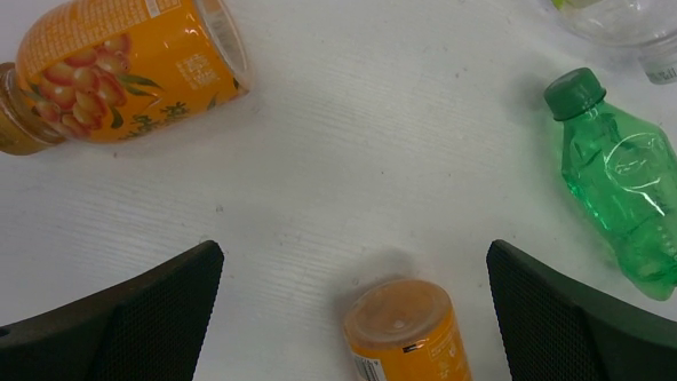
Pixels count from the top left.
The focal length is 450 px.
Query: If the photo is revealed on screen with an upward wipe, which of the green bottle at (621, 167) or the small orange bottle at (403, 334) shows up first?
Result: The small orange bottle.
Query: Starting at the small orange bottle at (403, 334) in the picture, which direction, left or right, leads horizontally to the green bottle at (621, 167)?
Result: Right.
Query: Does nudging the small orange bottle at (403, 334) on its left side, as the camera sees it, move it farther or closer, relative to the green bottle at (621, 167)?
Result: Closer.
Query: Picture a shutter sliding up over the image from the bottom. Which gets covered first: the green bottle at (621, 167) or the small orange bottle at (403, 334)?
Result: The small orange bottle.
